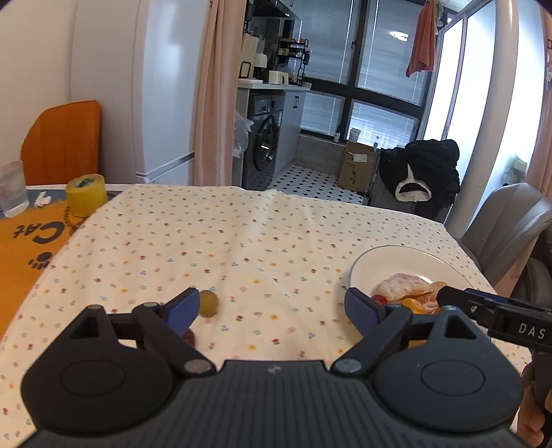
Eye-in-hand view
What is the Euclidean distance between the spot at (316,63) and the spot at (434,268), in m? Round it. Approx. 2.74 m
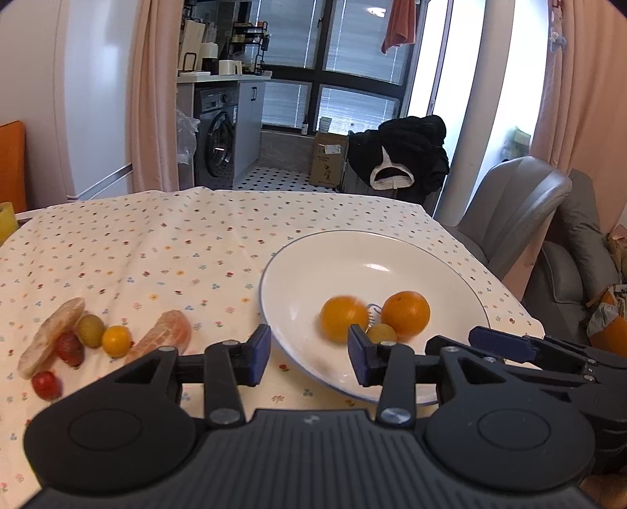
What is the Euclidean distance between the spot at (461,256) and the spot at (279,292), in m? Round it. Approx. 0.29 m
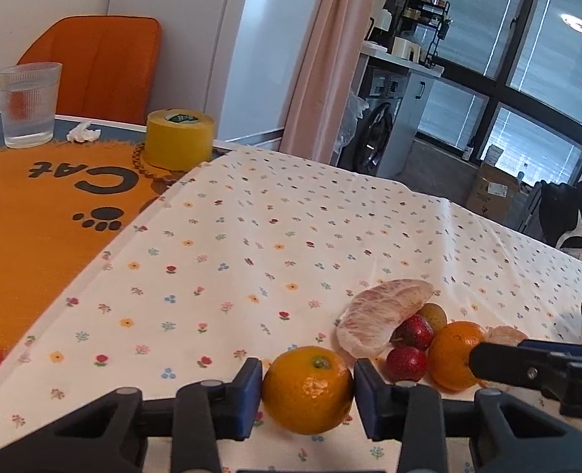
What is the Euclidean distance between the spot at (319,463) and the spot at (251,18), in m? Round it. Approx. 0.91 m
